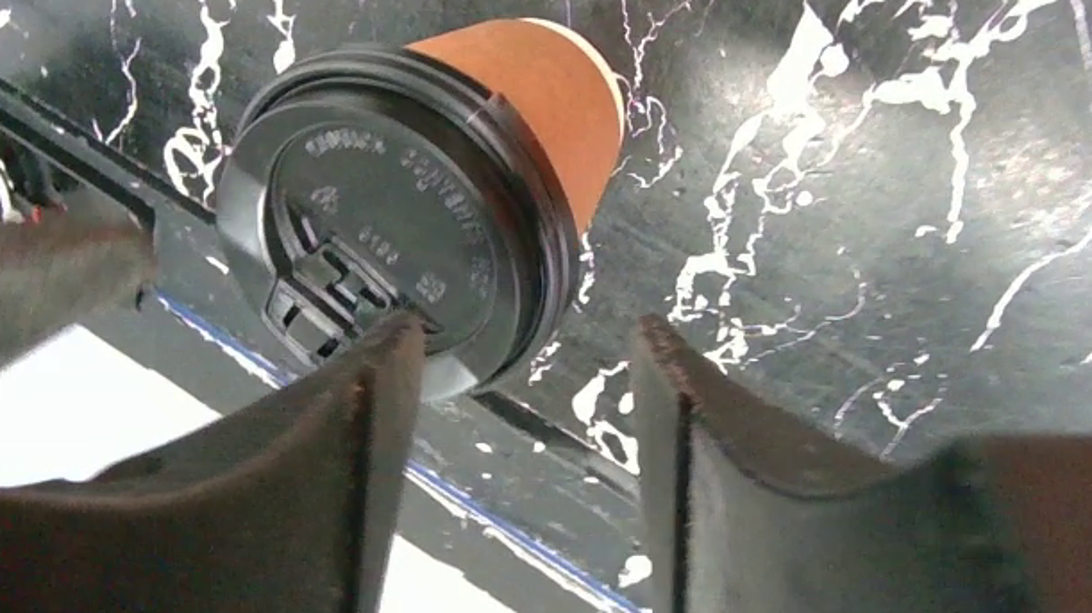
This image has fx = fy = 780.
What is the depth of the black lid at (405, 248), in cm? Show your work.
Physical size ≈ 8.0 cm
Edges: (315, 59), (471, 386)
Apparent size = √((471 - 315)² + (386 - 59)²) = 362 px
Depth = focal length · physical size / apparent size = 780 · 8.0 / 362 = 17.2 cm
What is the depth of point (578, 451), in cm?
33.3
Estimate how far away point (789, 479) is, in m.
0.07
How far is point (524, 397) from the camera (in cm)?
32.5
